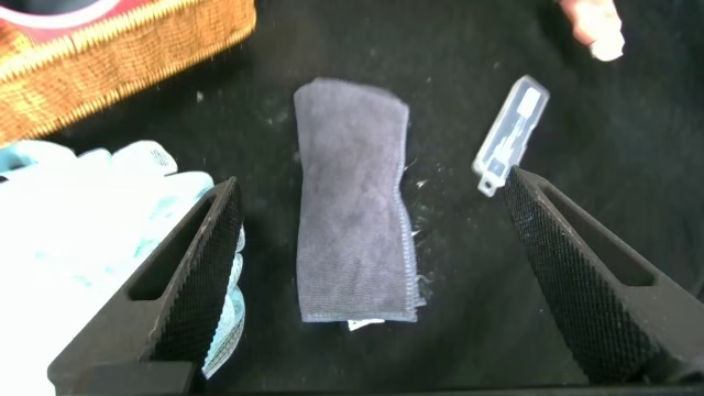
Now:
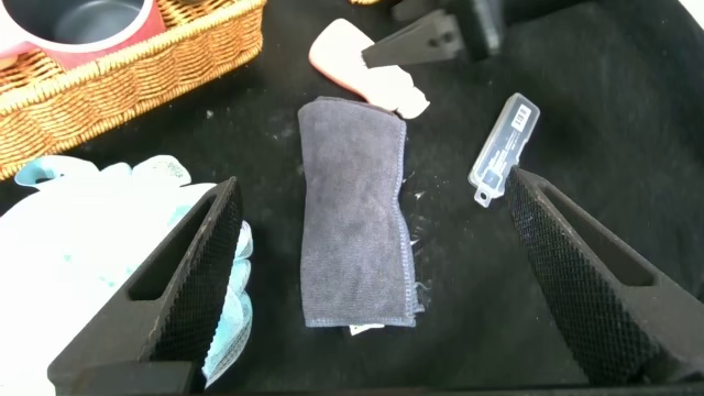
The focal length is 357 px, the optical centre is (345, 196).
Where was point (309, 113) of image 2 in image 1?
[306, 96]
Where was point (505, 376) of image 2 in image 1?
[507, 370]
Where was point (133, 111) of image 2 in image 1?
[117, 94]
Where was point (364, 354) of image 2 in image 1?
[363, 349]
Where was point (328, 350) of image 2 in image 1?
[325, 345]
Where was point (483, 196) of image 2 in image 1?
[487, 185]
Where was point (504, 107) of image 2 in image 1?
[511, 90]
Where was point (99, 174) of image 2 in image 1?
[76, 161]
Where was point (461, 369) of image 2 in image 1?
[462, 363]
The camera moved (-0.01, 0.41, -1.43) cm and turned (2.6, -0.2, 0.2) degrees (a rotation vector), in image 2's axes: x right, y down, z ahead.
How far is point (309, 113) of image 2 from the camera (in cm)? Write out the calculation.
Match in image 1: (306, 96)
Lens distortion: small
Without the rotation = (306, 96) rotated by (-2.6, 0.2, -0.2) degrees = (307, 113)
Shift in x = 307 - 309 = -2 px, too small to triangulate
Depth by eye ≈ 28.2 cm
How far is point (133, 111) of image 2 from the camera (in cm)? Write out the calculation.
Match in image 1: (117, 94)
Lens distortion: small
Without the rotation = (117, 94) rotated by (-2.6, 0.2, -0.2) degrees = (121, 112)
Shift in x = 121 - 133 = -12 px
Pixels from centre = 121 - 345 = -224 px
Depth = (focal length * move right - pixels from centre * move ahead) / shift = (357 * (-0.01) - (-224) * (-1.43)) / (-12) = (-3.57 - 320.32) / (-12) = -323.89 / (-12) = 27.0 cm
